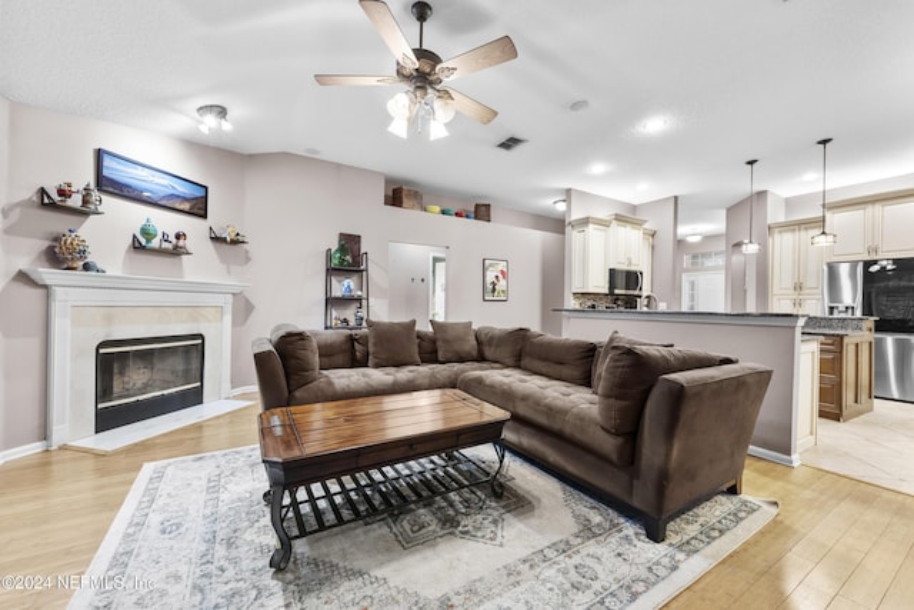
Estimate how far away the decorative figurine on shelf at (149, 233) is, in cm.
346.9
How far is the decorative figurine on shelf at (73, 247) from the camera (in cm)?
296.3
